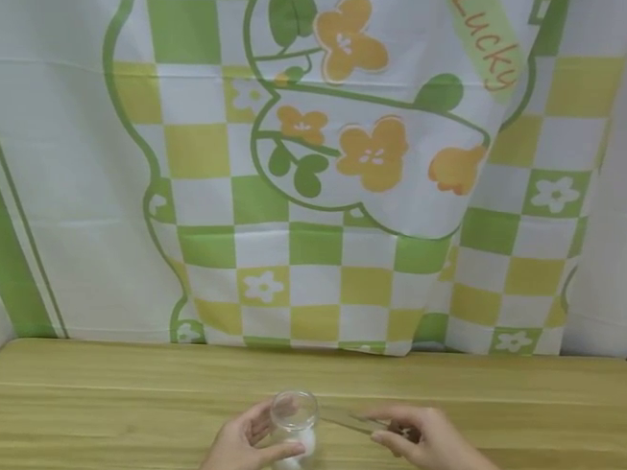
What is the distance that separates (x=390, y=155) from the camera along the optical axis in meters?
0.557

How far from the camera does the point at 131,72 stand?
0.505m

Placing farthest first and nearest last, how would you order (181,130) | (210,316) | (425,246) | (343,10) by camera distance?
1. (210,316)
2. (425,246)
3. (181,130)
4. (343,10)

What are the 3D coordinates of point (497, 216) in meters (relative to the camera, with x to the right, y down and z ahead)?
(0.248, -0.028, 0.631)

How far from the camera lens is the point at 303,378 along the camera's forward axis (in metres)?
0.687

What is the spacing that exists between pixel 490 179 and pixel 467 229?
0.285ft

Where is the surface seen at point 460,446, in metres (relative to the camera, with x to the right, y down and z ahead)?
(0.132, 0.211, 0.414)

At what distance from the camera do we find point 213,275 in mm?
647

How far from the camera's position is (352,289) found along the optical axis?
0.667m

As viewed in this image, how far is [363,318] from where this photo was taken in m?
0.687

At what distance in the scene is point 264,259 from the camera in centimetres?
64.0

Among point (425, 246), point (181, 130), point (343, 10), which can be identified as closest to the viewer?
point (343, 10)

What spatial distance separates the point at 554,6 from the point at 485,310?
447mm

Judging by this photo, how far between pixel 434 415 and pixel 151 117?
45.7cm

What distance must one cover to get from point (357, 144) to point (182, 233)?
256 millimetres

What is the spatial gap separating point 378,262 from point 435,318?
200 millimetres

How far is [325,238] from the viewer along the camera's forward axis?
0.634 m

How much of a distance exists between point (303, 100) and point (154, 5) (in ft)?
0.610

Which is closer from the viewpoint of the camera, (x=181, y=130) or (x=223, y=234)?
(x=181, y=130)

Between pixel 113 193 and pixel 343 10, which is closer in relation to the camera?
pixel 343 10

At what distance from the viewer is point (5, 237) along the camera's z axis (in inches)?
25.57

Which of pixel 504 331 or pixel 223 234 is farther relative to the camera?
pixel 504 331

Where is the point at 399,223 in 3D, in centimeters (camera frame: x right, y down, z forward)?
(11.0, -1.6, 60.3)
